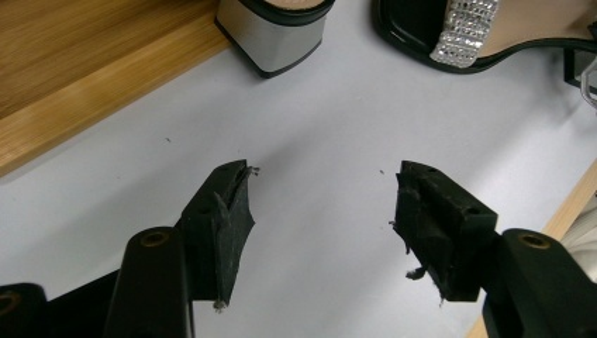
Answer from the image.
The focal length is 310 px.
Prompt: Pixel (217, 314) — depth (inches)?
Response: 6.4 in

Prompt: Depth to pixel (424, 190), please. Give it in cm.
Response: 8.9 cm

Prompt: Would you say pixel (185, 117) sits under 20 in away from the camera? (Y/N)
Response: Y

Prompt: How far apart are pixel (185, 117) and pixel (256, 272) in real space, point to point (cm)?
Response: 9.9 cm

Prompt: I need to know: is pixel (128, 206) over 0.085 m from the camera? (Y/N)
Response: Y

